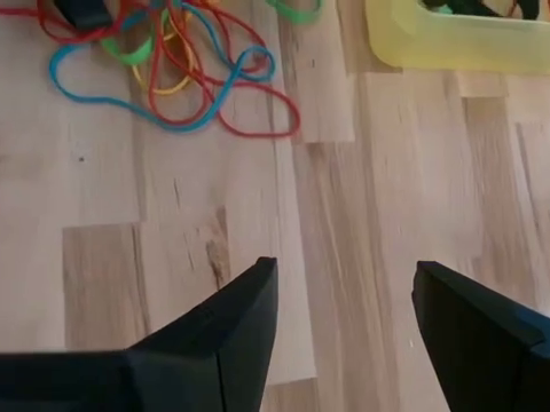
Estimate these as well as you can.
- What distance is there between the spot at pixel (392,136) and the spot at pixel (182,71), in cm?
- Roughly 14.1 cm.
- farther from camera: the spot at pixel (77,307) than the spot at pixel (298,119)? Write 1 for yes and 0 for no.
- 0
- What's the z-distance of the spot at pixel (59,86) from the camera, in cm?
- Roughly 22.4 cm.
